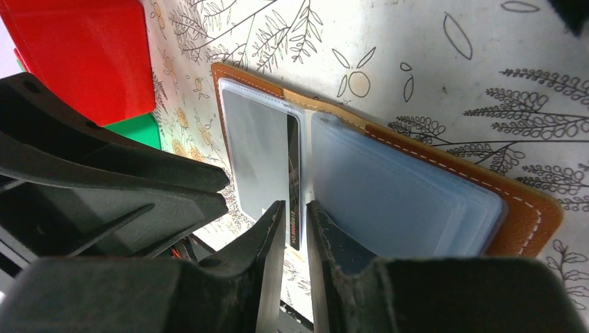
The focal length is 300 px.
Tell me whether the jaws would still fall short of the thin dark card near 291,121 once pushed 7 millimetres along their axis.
Yes
